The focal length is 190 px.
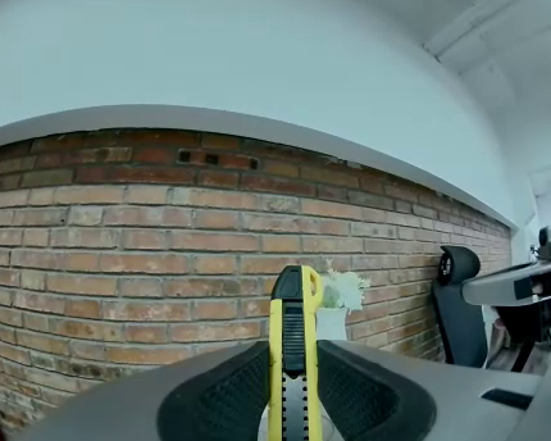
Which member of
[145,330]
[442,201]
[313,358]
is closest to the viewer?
[313,358]

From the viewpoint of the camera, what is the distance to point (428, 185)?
0.717 metres

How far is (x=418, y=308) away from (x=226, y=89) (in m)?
1.009

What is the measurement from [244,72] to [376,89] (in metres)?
0.474

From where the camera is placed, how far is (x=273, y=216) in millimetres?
538

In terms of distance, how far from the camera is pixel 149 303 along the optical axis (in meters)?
0.395

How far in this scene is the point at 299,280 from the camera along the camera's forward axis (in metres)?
0.119

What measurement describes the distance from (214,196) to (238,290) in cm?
25.0

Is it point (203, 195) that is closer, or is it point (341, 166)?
point (203, 195)

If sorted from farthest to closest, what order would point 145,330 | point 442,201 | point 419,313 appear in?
1. point 442,201
2. point 419,313
3. point 145,330

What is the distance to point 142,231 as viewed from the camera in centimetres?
43.0

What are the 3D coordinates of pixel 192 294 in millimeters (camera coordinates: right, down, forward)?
(-204, 174, 431)

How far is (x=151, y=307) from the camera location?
1.295 ft

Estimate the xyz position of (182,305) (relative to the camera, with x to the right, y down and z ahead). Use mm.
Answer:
(-229, 200, 417)

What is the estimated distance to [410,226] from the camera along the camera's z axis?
707mm

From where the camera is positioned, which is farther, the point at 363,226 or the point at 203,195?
the point at 363,226

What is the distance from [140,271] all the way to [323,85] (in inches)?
27.56

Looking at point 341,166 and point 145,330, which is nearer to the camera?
point 145,330

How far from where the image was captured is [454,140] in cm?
75.8

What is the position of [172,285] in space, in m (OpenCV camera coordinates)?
(-0.251, 0.150, 0.422)

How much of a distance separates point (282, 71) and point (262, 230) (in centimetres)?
44.6

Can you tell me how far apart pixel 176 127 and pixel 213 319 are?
1.618 feet

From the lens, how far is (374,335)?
21.61 inches
